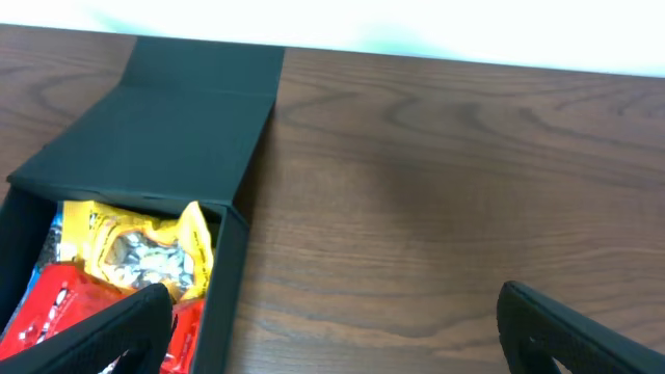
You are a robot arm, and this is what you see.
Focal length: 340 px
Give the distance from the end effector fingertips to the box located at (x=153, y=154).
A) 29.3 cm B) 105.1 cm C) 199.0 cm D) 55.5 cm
A
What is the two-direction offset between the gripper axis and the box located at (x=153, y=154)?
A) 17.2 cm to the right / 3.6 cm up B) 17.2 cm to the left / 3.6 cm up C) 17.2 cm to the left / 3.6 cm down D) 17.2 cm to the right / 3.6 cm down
C
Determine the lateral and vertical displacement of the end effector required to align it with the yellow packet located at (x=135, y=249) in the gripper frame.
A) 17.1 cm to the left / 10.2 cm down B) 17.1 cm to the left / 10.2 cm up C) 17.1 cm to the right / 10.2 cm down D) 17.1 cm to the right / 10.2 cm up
A
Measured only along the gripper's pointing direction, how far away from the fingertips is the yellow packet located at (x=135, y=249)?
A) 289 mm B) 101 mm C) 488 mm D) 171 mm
D
